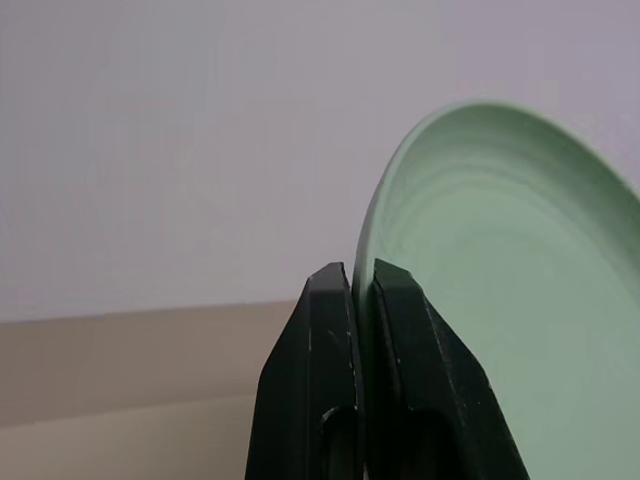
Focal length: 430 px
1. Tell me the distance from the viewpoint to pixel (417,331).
around 0.070 m
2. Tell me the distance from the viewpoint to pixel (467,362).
around 0.066 m
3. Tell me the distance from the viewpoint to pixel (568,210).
around 0.184 m
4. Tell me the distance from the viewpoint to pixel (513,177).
around 0.170 m
